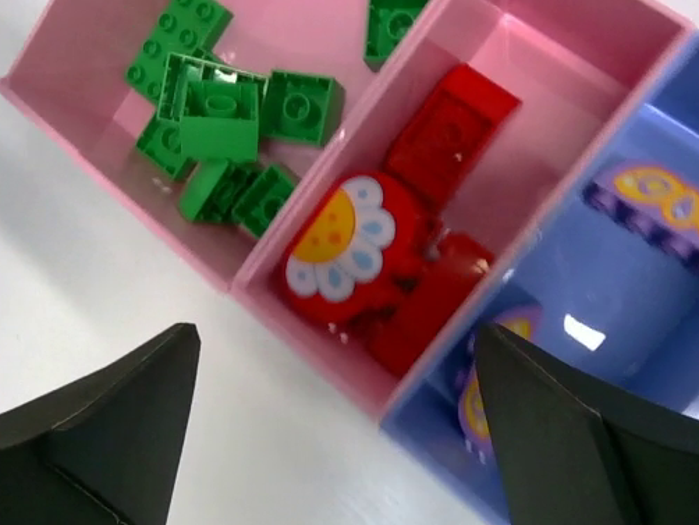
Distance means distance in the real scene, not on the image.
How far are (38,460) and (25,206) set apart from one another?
305 mm

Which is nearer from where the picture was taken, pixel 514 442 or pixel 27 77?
pixel 514 442

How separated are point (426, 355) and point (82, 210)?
0.228 metres

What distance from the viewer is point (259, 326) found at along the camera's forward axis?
0.935ft

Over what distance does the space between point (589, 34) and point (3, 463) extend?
9.22 inches

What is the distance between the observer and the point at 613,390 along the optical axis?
96 mm

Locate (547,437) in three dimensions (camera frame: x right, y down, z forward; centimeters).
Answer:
(3.6, 3.2, 9.9)

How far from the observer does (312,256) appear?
0.712ft

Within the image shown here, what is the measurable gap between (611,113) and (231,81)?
0.552 feet

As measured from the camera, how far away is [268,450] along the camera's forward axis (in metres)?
0.284

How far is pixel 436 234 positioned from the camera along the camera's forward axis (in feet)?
0.769

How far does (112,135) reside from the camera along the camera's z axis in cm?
28.6

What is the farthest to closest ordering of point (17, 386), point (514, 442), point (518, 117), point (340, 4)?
point (17, 386)
point (340, 4)
point (518, 117)
point (514, 442)

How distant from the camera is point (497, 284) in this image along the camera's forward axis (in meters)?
0.186

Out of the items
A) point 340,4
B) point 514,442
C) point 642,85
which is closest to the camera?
point 514,442

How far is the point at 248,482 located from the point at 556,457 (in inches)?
8.89

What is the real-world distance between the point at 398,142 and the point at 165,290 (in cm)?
15.3

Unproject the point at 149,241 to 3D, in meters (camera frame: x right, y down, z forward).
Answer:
(-0.111, -0.012, 0.303)

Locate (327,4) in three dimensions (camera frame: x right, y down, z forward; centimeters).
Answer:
(-1.1, -12.9, 27.3)

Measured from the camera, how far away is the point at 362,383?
0.206 meters

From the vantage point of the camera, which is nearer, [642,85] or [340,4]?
[642,85]

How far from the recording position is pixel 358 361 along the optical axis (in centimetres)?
22.1

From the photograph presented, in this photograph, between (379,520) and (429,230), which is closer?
(429,230)
